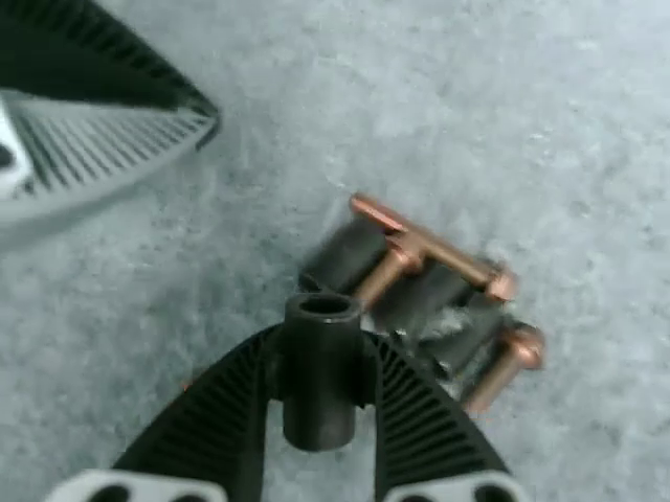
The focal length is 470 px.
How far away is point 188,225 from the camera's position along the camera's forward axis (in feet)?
0.609

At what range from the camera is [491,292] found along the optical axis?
18.6cm

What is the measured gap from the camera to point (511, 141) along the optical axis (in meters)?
0.243

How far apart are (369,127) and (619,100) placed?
0.524 ft

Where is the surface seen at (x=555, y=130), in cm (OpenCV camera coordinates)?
(11.1, -6.5, 25.4)

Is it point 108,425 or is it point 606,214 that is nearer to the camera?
point 108,425

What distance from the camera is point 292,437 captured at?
0.116 m

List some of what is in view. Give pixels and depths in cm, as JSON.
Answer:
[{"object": "bolts", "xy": [419, 252], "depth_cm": 18.7}, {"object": "black sleeve", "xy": [319, 402], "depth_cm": 11.0}]

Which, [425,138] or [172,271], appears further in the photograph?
[425,138]

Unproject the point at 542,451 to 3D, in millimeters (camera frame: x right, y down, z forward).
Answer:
(71, 74, 174)

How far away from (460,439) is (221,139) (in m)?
0.165

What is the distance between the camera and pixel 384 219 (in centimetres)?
19.8

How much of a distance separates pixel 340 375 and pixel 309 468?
6.6 cm

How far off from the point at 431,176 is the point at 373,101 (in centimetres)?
4.9

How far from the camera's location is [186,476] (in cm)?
7.6

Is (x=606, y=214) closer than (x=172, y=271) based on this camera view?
No

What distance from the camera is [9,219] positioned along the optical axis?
79mm

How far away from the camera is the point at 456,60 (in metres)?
0.264
